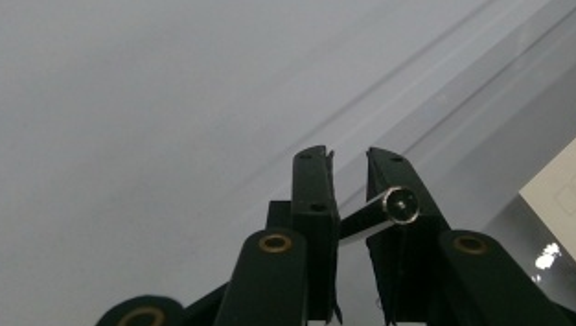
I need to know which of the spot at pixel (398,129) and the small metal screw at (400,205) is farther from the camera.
spot at pixel (398,129)
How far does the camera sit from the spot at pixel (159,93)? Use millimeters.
182
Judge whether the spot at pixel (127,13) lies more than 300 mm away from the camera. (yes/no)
No
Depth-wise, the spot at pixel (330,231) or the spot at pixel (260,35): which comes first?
spot at pixel (330,231)
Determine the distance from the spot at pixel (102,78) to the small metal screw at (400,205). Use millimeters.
157
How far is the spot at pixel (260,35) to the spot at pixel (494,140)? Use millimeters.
123
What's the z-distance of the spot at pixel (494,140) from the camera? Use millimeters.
182
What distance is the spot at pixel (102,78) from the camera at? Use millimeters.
183
